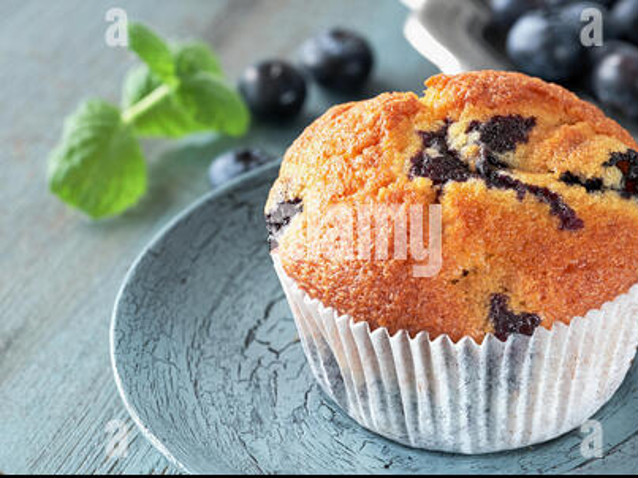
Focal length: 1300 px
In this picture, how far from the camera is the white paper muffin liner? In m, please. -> ~0.209 m
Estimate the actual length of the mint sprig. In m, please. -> ~0.049 m
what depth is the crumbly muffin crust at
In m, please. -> ~0.208 m
